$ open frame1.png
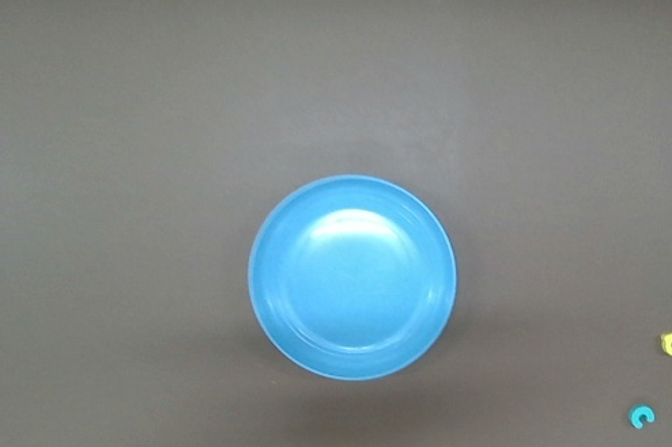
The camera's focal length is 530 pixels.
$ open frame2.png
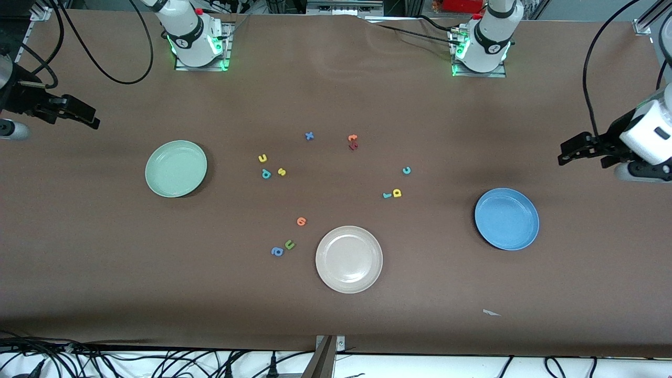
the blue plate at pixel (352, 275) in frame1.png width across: 0.199 m
